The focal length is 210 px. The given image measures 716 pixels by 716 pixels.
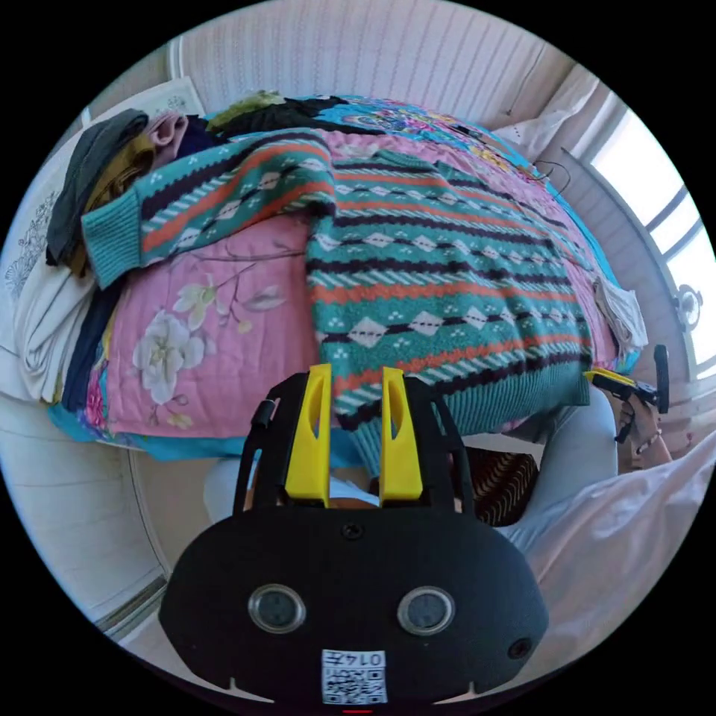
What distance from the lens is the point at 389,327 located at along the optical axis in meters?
0.28

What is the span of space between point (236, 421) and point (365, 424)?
0.595 feet

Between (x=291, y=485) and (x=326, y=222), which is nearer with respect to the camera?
(x=291, y=485)

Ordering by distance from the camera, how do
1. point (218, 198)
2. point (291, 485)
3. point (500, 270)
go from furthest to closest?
1. point (500, 270)
2. point (218, 198)
3. point (291, 485)

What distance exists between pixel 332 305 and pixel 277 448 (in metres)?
0.23

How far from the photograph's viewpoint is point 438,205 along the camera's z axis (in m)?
0.36

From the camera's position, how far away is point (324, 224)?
0.29 meters

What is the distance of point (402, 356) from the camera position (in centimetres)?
27.3

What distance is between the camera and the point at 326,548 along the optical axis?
1.62 inches

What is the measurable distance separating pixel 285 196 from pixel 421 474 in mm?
414

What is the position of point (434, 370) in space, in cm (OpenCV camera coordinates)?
(10.1, 0.6, 27.6)

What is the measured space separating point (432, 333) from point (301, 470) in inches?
10.32

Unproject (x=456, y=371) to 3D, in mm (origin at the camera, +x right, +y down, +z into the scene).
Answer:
(136, 9, 280)

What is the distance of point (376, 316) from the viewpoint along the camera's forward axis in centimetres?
27.7

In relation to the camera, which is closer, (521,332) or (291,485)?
(291,485)

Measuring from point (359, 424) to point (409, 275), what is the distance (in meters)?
0.23

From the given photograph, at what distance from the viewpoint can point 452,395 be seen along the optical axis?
28.0 centimetres

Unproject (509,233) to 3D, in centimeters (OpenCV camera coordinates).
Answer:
(36.3, -32.1, 37.2)

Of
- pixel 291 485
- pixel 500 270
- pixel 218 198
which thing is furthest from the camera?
pixel 500 270

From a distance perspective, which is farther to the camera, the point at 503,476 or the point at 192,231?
the point at 503,476

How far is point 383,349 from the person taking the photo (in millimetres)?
272

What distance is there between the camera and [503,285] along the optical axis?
12.86 inches

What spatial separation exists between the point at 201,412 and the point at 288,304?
8.06 inches
